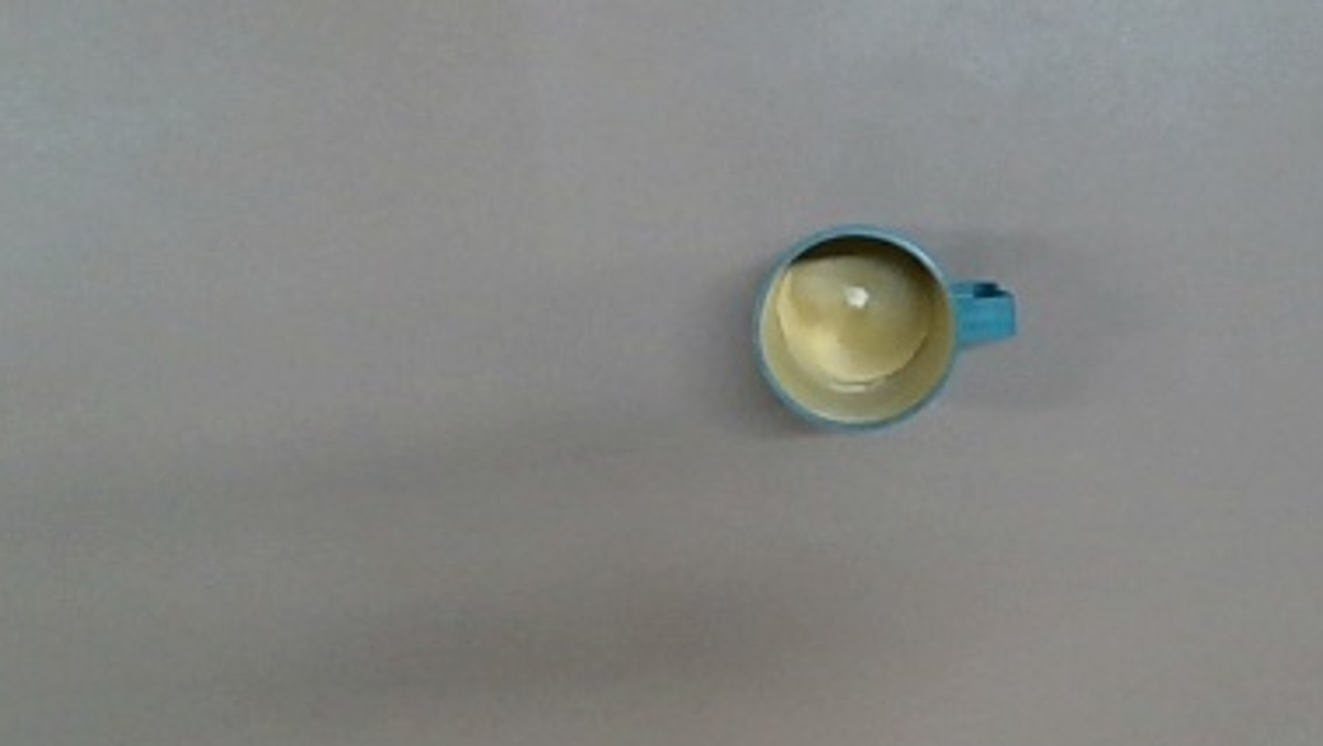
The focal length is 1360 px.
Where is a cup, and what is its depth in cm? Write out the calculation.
Location: (862, 330)
Opposite edges: (775, 393), (935, 264)
Apparent size = √((935 - 775)² + (393 - 264)²) = 206 px
Physical size ≈ 9.2 cm
Distance = focal length · physical size / apparent size = 1360 · 9.2 / 206 = 60.7 cm
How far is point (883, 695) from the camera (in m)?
0.67
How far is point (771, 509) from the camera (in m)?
0.65
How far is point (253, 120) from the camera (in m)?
0.62
